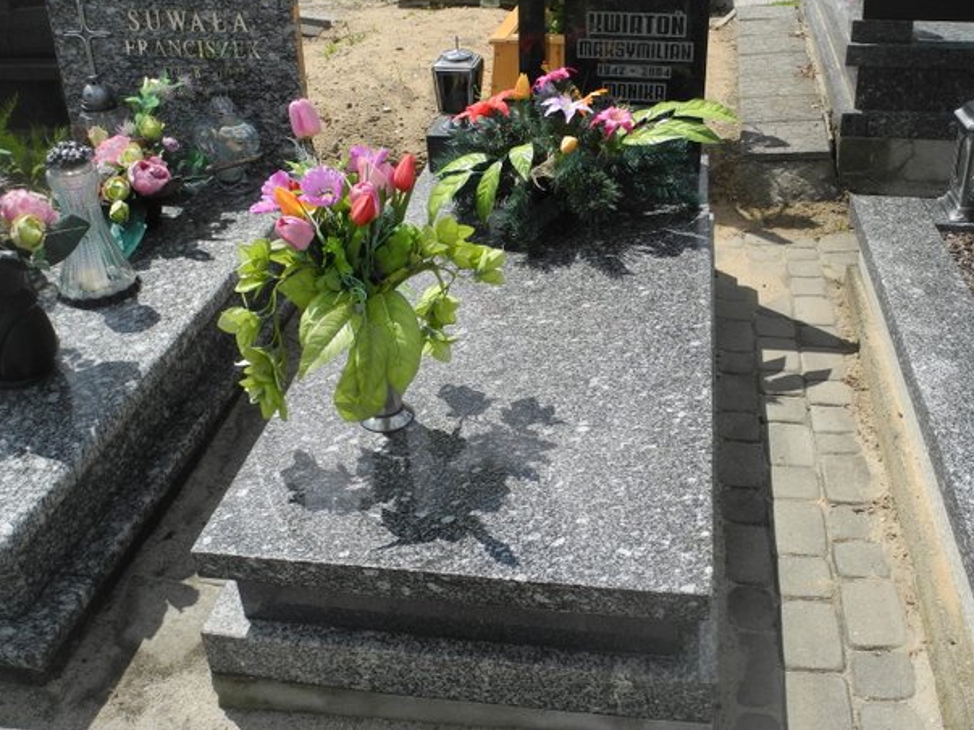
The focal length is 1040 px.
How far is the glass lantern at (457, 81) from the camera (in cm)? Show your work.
Edges: (456, 37), (456, 115)
Physical span ~ 24.0 cm
Span in pixels = 115 - 37 = 78 px
Depth = focal length * physical span / span in pixels = 1040 * 24.0 / 78 = 320.0 cm
